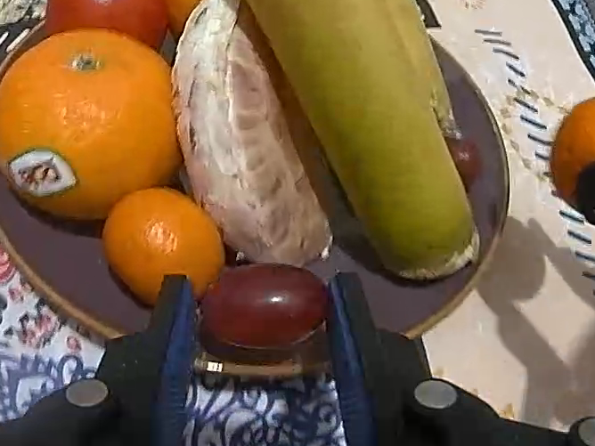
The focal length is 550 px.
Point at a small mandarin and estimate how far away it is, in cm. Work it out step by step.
Location: (164, 241)
Opposite edges: (123, 284), (199, 207)
Apparent size = √((199 − 123)² + (284 − 207)²) = 108 px
Physical size ≈ 2.8 cm
Depth = focal length × physical size ÷ apparent size = 550 × 2.8 ÷ 108 = 14.3 cm
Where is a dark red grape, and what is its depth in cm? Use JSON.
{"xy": [262, 305], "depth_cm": 11.3}
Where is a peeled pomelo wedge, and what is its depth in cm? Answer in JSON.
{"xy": [242, 134], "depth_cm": 14.3}
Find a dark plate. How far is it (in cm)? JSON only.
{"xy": [64, 283], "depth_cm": 13.8}
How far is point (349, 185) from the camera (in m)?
0.148
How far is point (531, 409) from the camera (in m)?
0.157
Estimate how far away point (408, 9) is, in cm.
20.3
